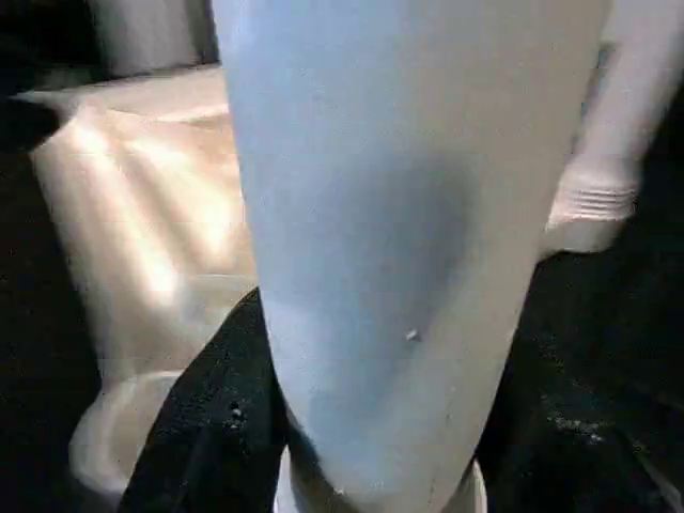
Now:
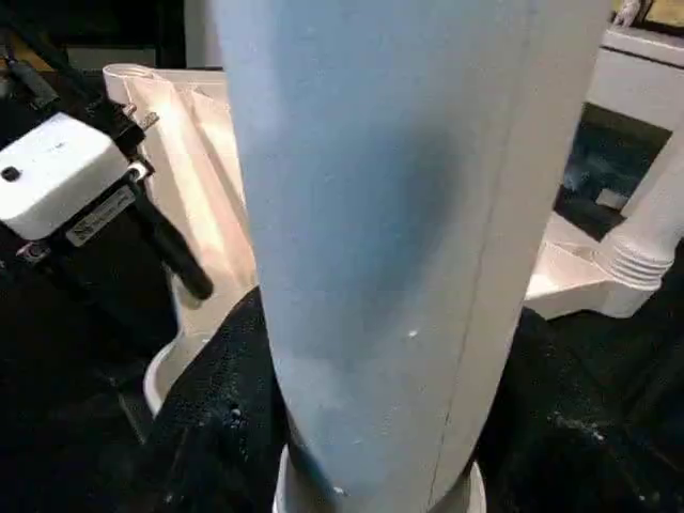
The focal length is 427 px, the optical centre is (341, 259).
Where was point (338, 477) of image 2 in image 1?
moved
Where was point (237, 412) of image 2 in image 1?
on the gripper
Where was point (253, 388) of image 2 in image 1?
on the gripper
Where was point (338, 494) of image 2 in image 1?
moved
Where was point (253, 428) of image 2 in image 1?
on the gripper
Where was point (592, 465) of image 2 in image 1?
on the gripper
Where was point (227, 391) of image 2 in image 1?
on the gripper
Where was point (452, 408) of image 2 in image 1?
on the gripper
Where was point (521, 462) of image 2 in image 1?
on the gripper
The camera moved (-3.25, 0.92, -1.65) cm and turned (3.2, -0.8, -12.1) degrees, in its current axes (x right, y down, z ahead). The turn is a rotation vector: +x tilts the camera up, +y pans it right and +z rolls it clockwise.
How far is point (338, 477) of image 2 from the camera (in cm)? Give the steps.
In image 1: it moved, so can't triangulate
Depth by eye ≈ 7.4 cm
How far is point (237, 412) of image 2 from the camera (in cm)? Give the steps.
In image 1: it moves with the camera, so can't triangulate
Depth by eye ≈ 6.5 cm
